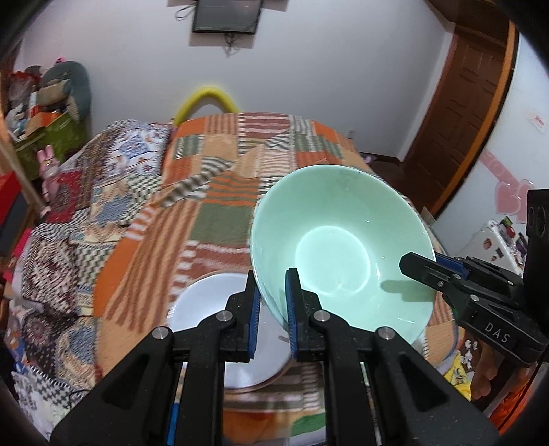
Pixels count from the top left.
1. closest to cam between the striped patchwork blanket seen at 219,205 and the mint green bowl seen at 340,247?
When the striped patchwork blanket seen at 219,205 and the mint green bowl seen at 340,247 are compared by distance to the camera, the closer is the mint green bowl.
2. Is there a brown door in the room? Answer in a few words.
Yes, there is.
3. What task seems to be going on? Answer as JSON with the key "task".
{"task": "handling a bowl with a gripper above a bed"}
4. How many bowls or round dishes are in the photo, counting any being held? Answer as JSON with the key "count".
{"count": 2}
